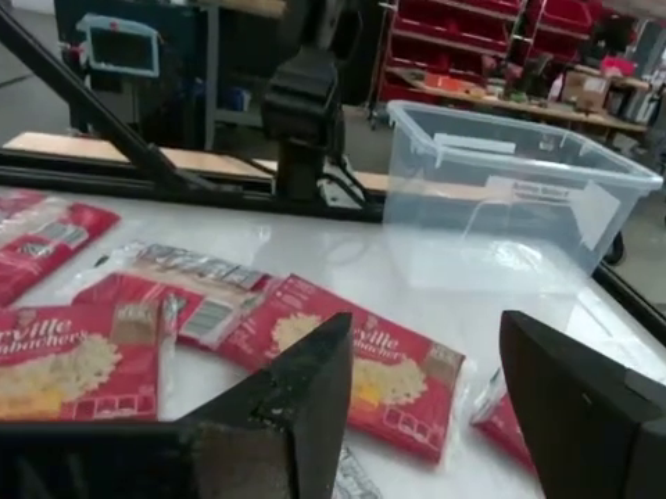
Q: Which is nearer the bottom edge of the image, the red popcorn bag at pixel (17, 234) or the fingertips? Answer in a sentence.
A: The fingertips are nearer the bottom of the image than the red popcorn bag at pixel (17, 234).
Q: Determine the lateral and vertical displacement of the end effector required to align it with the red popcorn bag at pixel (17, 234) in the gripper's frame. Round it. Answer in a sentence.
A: Move the gripper 30 centimeters to the left and 6 centimeters down.
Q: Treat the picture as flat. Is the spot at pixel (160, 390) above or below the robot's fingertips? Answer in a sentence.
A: In the picture, the spot at pixel (160, 390) is below the robot's fingertips.
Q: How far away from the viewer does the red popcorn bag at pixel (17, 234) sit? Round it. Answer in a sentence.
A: The depth of the red popcorn bag at pixel (17, 234) is 36 centimeters.
